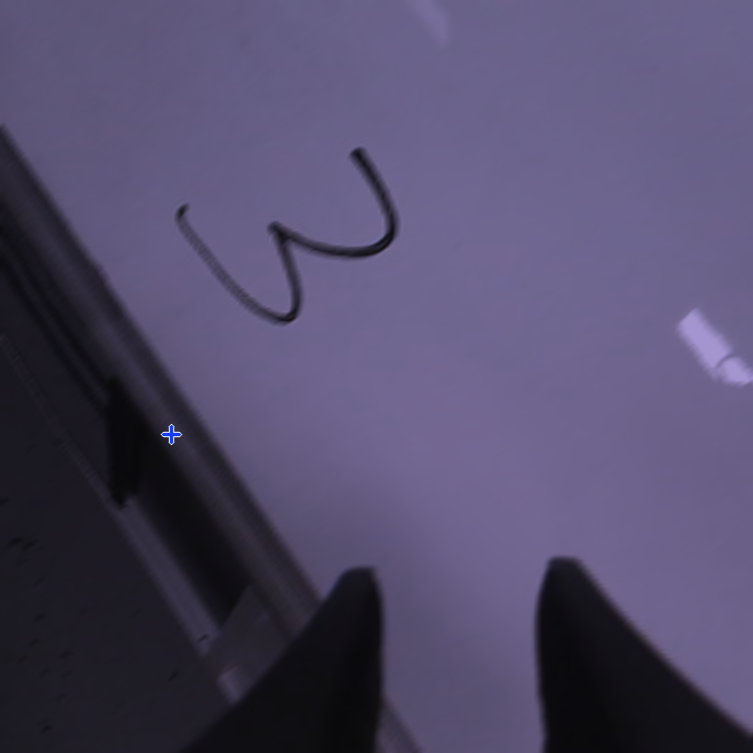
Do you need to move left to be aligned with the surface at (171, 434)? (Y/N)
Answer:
Y
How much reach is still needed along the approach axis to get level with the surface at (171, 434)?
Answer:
22.8 cm
